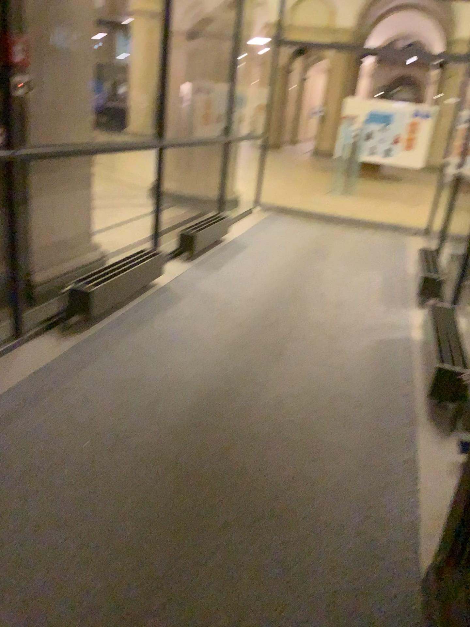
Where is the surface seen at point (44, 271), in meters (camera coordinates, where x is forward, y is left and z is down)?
(3.84, 1.41, -0.26)

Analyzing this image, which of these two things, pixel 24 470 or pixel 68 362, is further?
pixel 68 362

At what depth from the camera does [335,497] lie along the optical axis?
2.26 m

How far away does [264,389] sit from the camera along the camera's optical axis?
306 cm

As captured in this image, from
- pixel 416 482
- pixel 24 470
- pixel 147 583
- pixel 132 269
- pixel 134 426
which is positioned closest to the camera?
pixel 147 583

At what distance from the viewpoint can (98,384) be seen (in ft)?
9.50

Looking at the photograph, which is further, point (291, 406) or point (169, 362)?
point (169, 362)

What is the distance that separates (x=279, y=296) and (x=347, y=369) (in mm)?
1327

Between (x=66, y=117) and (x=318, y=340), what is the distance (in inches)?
97.4

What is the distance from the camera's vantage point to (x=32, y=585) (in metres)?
1.69

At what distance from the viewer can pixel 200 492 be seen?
2.19m

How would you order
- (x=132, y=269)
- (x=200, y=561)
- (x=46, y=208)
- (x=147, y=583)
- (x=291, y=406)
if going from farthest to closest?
(x=132, y=269) → (x=46, y=208) → (x=291, y=406) → (x=200, y=561) → (x=147, y=583)

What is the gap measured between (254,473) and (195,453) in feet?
0.95

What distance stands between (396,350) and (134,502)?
7.67 feet

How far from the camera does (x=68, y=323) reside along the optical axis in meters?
3.57

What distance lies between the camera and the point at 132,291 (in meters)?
4.07

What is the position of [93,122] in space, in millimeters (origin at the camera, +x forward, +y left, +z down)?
(4227, 1148, -1497)

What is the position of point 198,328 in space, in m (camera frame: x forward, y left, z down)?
(3.78, 0.26, 0.16)

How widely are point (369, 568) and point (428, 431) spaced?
1.09 m

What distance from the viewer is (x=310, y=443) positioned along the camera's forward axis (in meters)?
2.60

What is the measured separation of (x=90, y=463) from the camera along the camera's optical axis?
228cm

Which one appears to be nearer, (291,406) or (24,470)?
(24,470)

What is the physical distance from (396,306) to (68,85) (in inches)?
126
